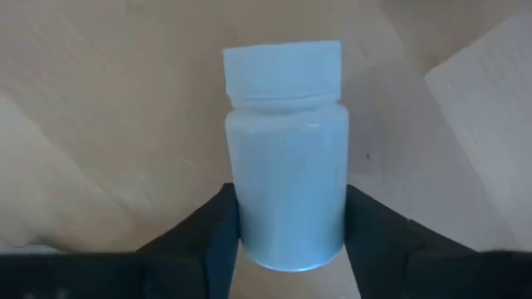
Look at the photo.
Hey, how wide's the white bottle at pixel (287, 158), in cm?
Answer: about 3.8 cm
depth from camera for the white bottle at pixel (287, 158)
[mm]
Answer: about 78 mm
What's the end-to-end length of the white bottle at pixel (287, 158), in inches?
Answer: about 2.8 in
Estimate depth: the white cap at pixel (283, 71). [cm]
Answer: about 7.4 cm
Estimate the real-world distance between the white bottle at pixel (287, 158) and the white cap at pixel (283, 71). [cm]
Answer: about 2.5 cm
